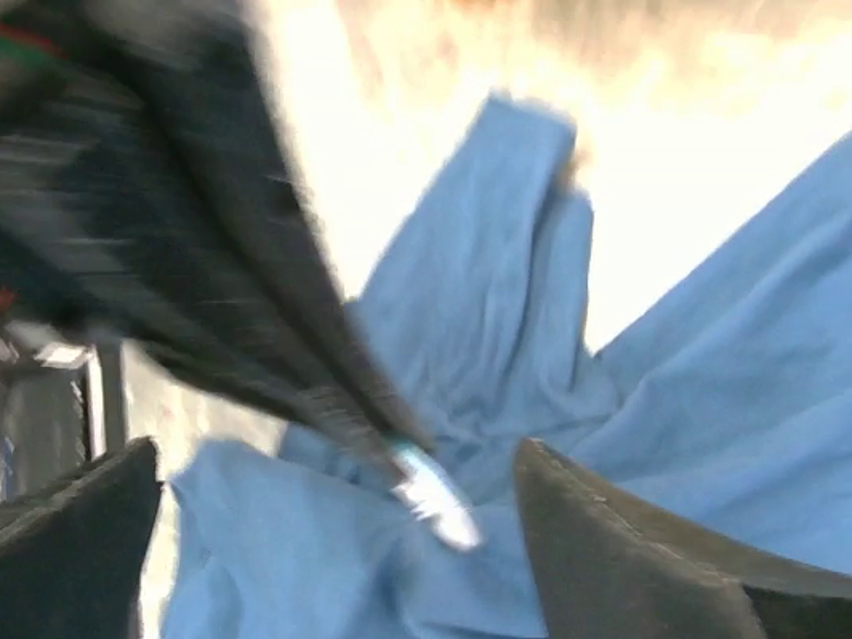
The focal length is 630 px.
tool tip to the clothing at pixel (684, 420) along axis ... 7.3 centimetres.
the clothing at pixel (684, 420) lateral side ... Right.
